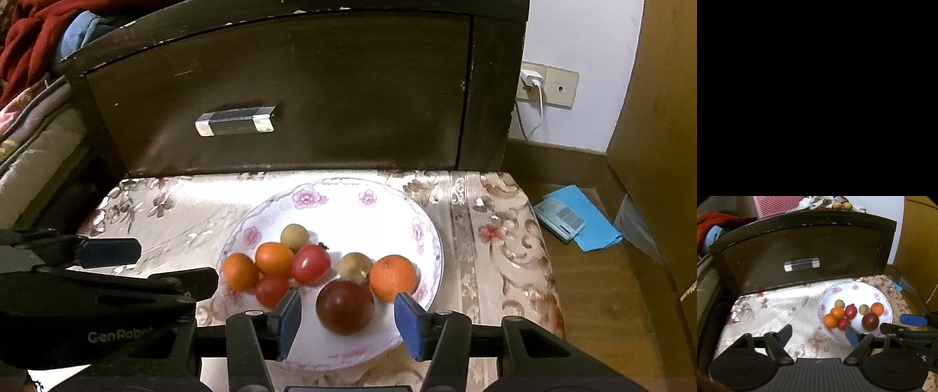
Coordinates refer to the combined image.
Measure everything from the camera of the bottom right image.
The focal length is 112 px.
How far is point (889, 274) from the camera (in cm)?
80.6
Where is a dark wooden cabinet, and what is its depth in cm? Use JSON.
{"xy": [802, 246], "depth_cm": 24.4}
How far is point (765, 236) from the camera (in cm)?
20.7
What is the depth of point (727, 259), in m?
0.220
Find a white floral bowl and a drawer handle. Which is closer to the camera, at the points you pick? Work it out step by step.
White floral bowl: at (856, 288), depth ≈ 29.2 cm
Drawer handle: at (801, 264), depth ≈ 26.3 cm
Depths: 26.3 < 29.2
Closer: drawer handle
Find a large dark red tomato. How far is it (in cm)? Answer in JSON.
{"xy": [870, 321], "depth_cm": 20.6}
